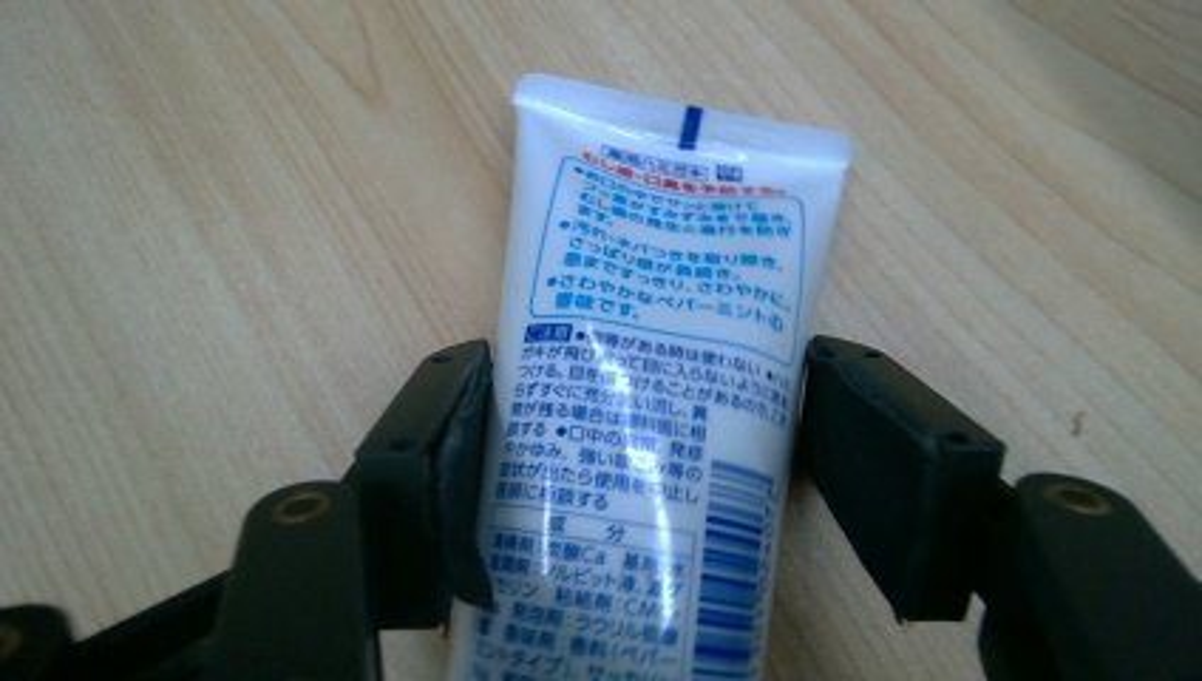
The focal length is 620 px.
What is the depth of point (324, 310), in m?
0.113
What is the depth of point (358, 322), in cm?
11.3
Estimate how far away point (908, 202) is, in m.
0.118
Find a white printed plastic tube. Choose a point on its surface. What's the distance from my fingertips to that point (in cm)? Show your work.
Where the fingertips would meet: at (648, 376), depth ≈ 11.2 cm
White printed plastic tube: at (678, 197), depth ≈ 9.0 cm
Ahead = object depth - fingertip depth = 9.0 - 11.2 = -2.2 cm
Right of the fingertips ≈ 0.3 cm
Down from the fingertips ≈ -2.7 cm
Straight-line distance = sqrt(ahead^2 + right^2 + down^2) = sqrt((-2.2)^2 + 0.3^2 + (-2.7)^2) = 3.5 cm
